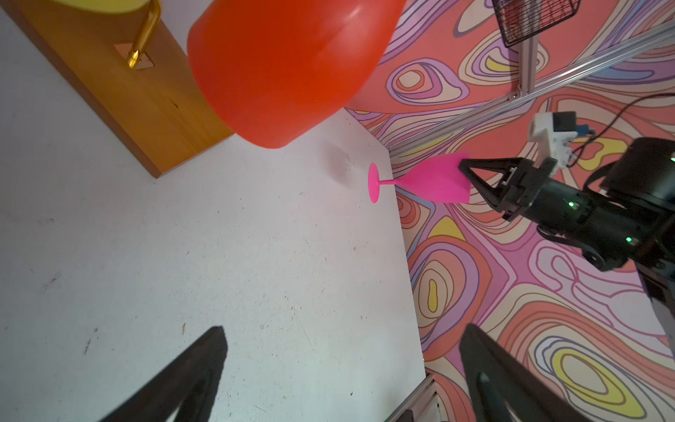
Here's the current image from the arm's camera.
Query: What distance separates the point at (74, 352) from the camera? Roughly is fine. Reply in plain English.
Result: Around 7 in.
Query: Tell me if the point at (342, 396) is farther away than the point at (598, 88). Return a boolean.
Result: False
Query: From the point at (342, 396), how far is the point at (101, 109)? Roughly is fine. Reply in plain English.
Result: Estimated: 19 in.
Query: depth from camera for the point at (545, 48)
Roughly is fine. Reply in plain English.
Result: 24 in.
Query: distance from the point at (289, 313) to the point at (598, 88)? Roughly is fine. Reply in plain English.
Result: Best guess: 37 in.
Query: Can you tell if the point at (101, 109) is closer to the camera than the point at (289, 313)? Return a boolean.
Result: True
Query: Determine the distance from the point at (545, 48) to the point at (492, 197). Roughly is fine. Reply in plain English.
Result: My estimate is 22 in.
